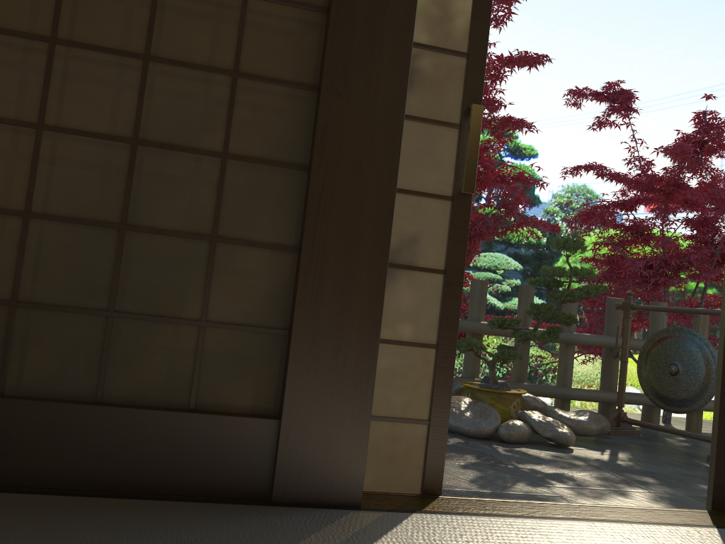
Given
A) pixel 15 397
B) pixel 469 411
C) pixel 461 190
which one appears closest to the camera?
pixel 15 397

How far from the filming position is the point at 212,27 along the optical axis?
187cm

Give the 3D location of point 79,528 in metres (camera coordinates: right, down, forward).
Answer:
(-0.64, 0.58, 1.42)

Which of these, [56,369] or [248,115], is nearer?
[56,369]

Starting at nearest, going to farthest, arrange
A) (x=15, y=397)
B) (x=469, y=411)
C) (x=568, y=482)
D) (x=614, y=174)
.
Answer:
(x=15, y=397) → (x=568, y=482) → (x=469, y=411) → (x=614, y=174)

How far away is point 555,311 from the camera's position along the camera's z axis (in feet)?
28.4

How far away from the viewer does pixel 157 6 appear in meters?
1.84

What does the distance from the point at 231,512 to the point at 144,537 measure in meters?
0.27

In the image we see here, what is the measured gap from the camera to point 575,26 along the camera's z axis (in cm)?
893

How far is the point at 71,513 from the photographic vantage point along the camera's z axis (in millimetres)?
1500

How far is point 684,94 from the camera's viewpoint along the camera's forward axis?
871 cm

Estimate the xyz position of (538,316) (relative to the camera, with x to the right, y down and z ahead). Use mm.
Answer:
(1176, 296, 4195)

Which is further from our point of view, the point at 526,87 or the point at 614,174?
the point at 526,87

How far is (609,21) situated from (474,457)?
7.85m

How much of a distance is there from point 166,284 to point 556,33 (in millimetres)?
8564

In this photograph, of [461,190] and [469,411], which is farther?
[469,411]

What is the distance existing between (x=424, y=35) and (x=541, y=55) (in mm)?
2508

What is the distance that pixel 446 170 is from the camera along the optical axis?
2124 millimetres

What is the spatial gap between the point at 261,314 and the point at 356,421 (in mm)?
422

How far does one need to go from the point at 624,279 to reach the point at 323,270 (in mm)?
5229

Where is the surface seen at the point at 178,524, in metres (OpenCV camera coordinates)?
(-0.44, 0.61, 1.51)

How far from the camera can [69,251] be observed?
1767mm

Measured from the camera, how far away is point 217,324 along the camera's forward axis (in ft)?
6.02
